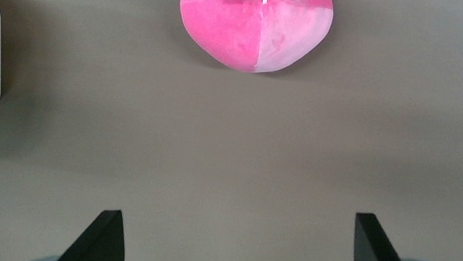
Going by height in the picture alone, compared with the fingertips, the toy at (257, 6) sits higher.
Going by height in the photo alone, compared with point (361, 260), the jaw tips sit higher.
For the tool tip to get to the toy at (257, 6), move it 0 cm right, 11 cm up and 26 cm forward.
